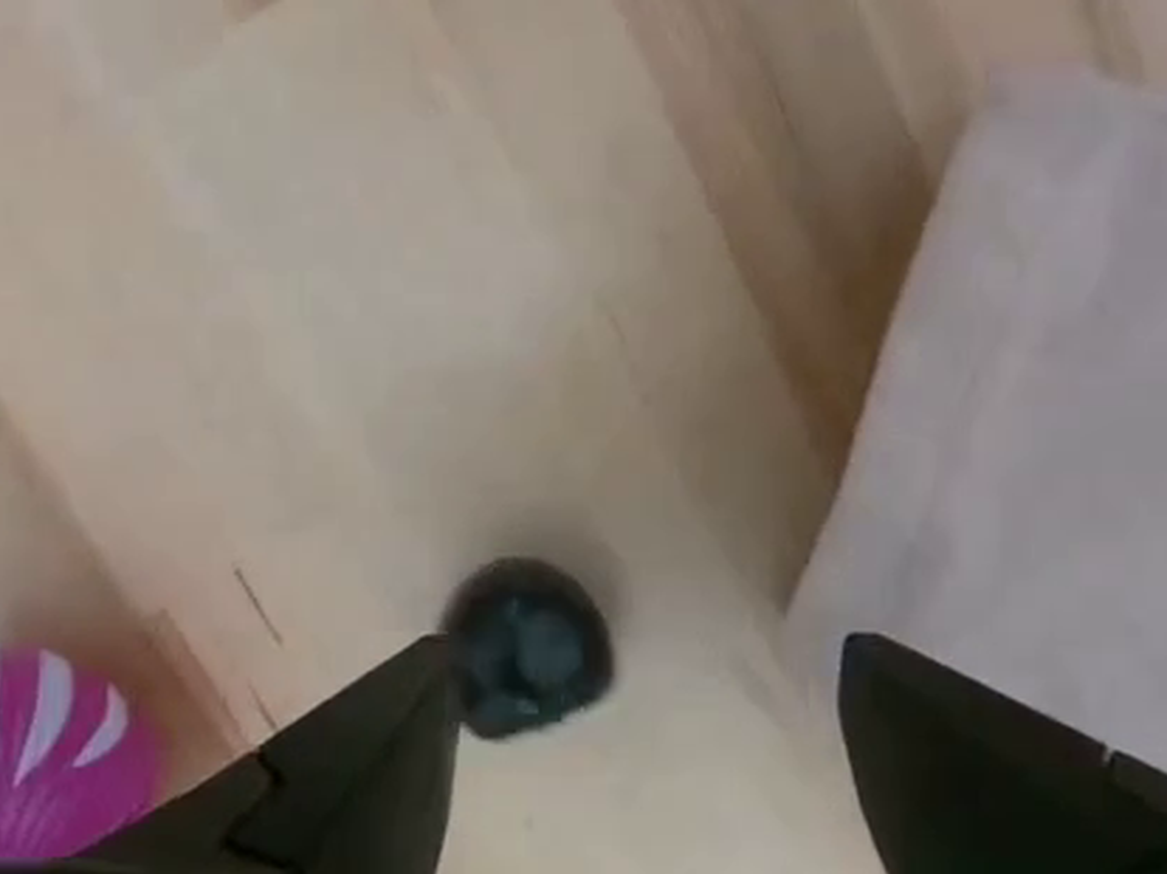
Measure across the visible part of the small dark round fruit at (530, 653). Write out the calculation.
True span ≈ 2.5 cm
Opposite edges: (510, 560), (546, 723)
Span in pixels = √((546 − 510)² + (723 − 560)²) = 167 px
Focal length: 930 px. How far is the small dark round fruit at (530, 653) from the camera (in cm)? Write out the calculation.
Depth = focal length × true span ÷ span in pixels = 930 × 2.5 ÷ 167 = 13.9 cm
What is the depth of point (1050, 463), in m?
0.107
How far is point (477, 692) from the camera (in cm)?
13.7
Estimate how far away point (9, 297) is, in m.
0.142
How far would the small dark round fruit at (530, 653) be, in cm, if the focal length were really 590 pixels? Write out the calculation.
Depth = focal length × true span ÷ span in pixels = 590 × 2.5 ÷ 167 = 8.8 cm
